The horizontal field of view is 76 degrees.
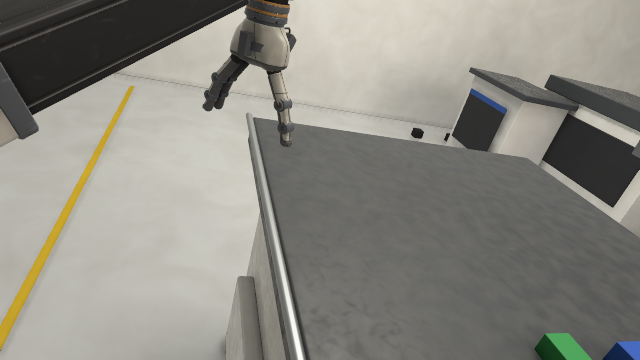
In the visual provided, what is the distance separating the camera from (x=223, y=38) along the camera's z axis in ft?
13.303

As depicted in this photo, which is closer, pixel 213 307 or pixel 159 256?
pixel 213 307

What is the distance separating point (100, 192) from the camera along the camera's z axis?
2.300 meters

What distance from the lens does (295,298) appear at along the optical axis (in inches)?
24.95

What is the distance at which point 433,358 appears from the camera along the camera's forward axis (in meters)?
0.595

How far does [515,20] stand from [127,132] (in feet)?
14.017

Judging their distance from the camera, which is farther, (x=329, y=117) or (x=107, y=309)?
(x=329, y=117)

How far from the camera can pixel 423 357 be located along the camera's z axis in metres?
0.592

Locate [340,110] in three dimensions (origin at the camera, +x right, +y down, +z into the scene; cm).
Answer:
(23.9, -80.9, 474.0)

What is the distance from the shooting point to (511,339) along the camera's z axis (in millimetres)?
671

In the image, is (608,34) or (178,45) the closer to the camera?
(178,45)

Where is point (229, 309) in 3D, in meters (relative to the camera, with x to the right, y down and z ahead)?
(-0.400, 0.572, 1.799)

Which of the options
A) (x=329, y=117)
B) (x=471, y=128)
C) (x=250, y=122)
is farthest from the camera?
(x=329, y=117)

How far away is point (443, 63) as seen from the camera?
4.724m

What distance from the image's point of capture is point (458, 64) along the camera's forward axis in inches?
187.93

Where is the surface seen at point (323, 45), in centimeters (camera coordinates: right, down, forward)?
(3.7, -142.5, 431.0)

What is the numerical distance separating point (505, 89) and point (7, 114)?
3755 millimetres

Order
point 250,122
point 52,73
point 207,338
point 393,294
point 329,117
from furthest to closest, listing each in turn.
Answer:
point 329,117 → point 207,338 → point 250,122 → point 393,294 → point 52,73

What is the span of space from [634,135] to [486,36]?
85.36 inches

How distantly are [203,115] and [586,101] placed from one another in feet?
10.692

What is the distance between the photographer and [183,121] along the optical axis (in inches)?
134.28

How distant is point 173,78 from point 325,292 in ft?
13.062

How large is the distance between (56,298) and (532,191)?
5.964ft
